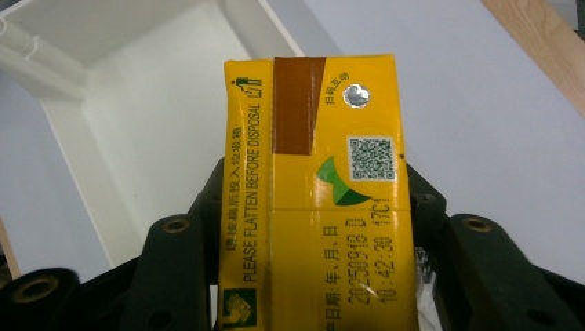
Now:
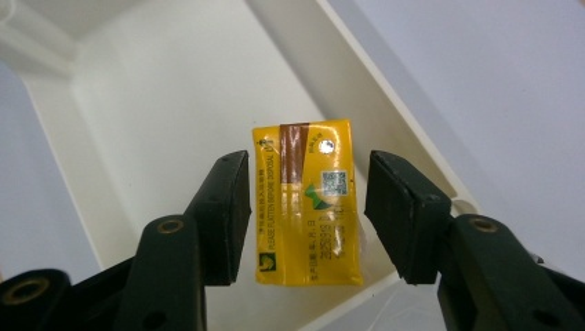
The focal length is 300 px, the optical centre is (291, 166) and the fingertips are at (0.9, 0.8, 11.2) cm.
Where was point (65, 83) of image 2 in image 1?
[77, 106]
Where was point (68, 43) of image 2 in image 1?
[80, 71]
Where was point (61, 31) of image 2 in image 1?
[74, 60]
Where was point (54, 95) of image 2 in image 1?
[68, 117]
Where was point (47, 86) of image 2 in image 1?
[62, 109]
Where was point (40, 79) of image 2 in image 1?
[56, 103]
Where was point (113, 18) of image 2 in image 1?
[120, 48]
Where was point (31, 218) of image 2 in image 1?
[47, 225]
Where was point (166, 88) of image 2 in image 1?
[166, 108]
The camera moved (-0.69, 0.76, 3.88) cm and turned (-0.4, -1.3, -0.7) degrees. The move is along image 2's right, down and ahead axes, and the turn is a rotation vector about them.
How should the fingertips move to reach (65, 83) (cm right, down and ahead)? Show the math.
In image 1: (77, 106)
Lens distortion: small
With the camera's turn undone = (77, 106) rotated by (0.4, 1.3, 0.7) degrees = (88, 102)
Disparity in x = 88 - 65 = 23 px
Pixels from centre = 88 - 291 = -203 px
Depth = (focal length * move right - pixels from centre * move ahead) / disparity = (300 * (-0.69) - (-203) * 3.88) / 23 = (-207 - (-787.64)) / 23 = 580.64 / 23 = 25.2 cm
Right of the camera ≈ -19.1 cm
Down from the camera ≈ -7.1 cm
Offset = (right, down, depth) - fingertips = (-19.1, -7.1, 25.2) - (0.9, 0.8, 11.2) = (-20.0, -7.9, 14.0) cm
Is that point where the fingertips would close? no
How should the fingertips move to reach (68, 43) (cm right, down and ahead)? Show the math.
In image 1: (80, 71)
Lens distortion: small
With the camera's turn undone = (80, 71) rotated by (0.4, 1.3, 0.7) degrees = (91, 68)
Disparity in y = 68 - 43 = 25 px
Pixels from centre = 68 - 166 = -98 px
Depth = (focal length * move down - pixels from centre * move ahead) / disparity = (300 * 0.76 - (-98) * 3.88) / 25 = (228 - (-380.24)) / 25 = 608.24 / 25 = 24.3 cm
Right of the camera ≈ -18.2 cm
Down from the camera ≈ -10.1 cm
Offset = (right, down, depth) - fingertips = (-18.2, -10.1, 24.3) - (0.9, 0.8, 11.2) = (-19.1, -10.9, 13.1) cm
Is that point where the fingertips would close? no
